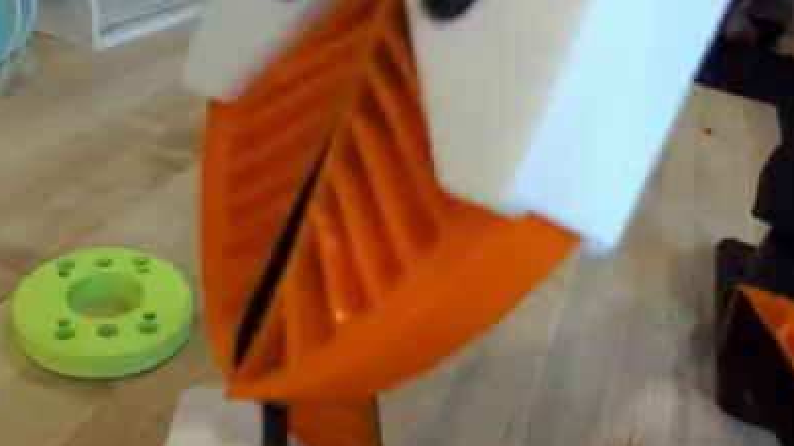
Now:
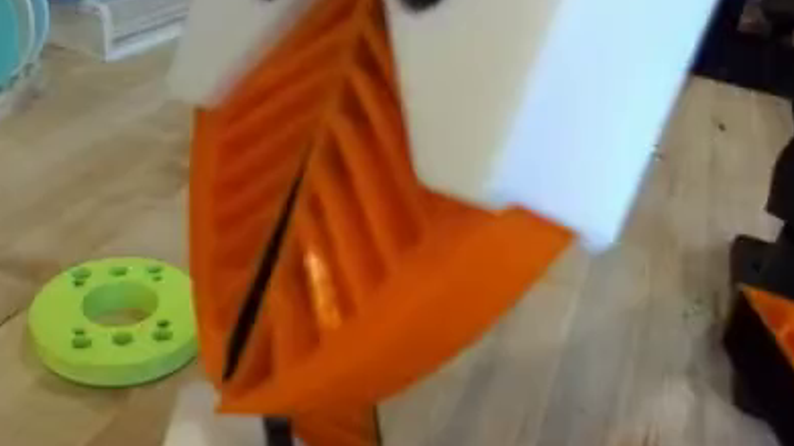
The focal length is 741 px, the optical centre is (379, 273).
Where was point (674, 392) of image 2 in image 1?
[659, 392]
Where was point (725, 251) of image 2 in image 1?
[711, 254]
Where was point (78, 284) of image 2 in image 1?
[63, 274]
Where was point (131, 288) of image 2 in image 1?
[116, 279]
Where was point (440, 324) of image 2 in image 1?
[446, 316]
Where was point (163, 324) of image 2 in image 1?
[149, 317]
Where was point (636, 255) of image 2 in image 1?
[623, 256]
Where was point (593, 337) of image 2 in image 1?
[580, 336]
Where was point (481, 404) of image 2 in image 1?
[468, 401]
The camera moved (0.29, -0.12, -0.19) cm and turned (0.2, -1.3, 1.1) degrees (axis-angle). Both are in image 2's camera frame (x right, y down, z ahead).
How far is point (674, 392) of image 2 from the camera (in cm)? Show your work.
In image 1: (659, 392)
Lens distortion: small
Corrected for the turn = (659, 392) rotated by (-0.2, 1.3, -1.1) degrees = (681, 390)
Parallax in x = 681 - 674 = 7 px, too small to triangulate
Estimated depth ≈ 42.7 cm
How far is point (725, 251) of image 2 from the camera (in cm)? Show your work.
In image 1: (711, 254)
Lens distortion: small
Corrected for the turn = (711, 254) rotated by (-0.2, 1.3, -1.1) degrees = (731, 250)
Parallax in x = 731 - 725 = 6 px, too small to triangulate
Estimated depth ≈ 56.5 cm
